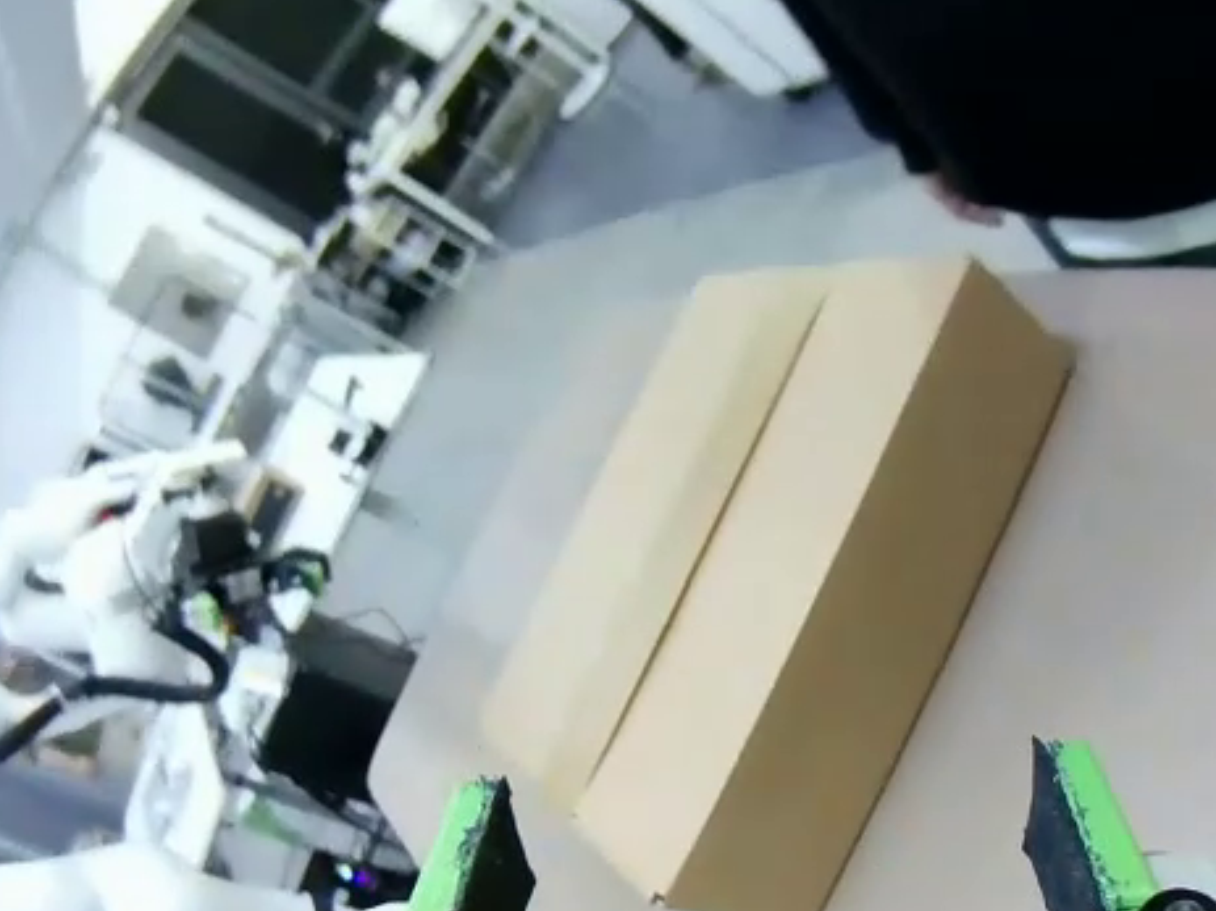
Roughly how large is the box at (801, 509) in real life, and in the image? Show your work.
Actual size ≈ 33.5 cm
Edges: (623, 870), (923, 263)
Size in the image = √((923 − 623)² + (870 − 263)²) = 677 px
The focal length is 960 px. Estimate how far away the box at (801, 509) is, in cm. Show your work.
Distance = focal length × actual size ÷ size in the image = 960 × 33.5 ÷ 677 = 47.5 cm
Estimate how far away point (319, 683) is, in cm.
175.9
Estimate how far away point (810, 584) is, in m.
0.432
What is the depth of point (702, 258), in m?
2.809
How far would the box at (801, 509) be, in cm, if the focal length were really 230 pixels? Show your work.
Distance = focal length × actual size ÷ size in the image = 230 × 33.5 ÷ 677 = 11.4 cm
